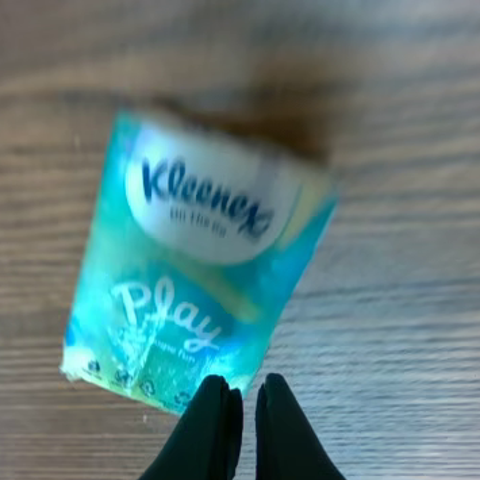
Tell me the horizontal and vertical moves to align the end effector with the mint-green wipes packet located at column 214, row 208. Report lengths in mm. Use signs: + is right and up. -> -3, 37
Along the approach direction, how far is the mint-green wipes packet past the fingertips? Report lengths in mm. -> 18
